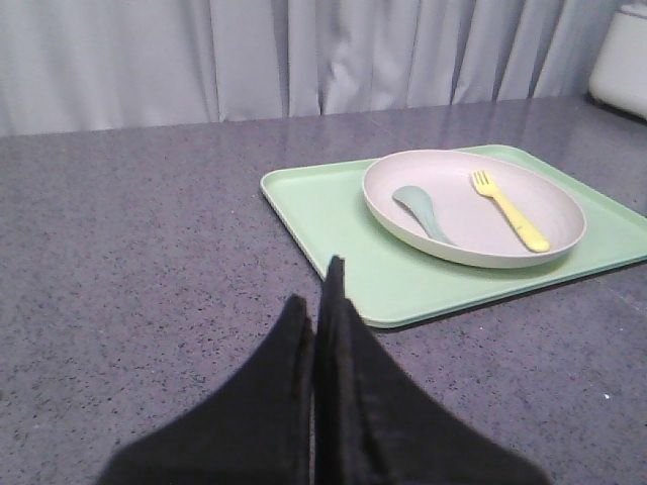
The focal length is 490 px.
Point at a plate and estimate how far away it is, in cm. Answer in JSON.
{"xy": [470, 217], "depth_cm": 52.9}
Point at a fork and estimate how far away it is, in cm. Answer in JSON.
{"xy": [486, 187], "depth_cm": 58.1}
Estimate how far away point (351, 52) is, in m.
0.765
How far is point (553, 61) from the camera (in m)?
0.945
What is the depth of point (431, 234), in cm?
48.3
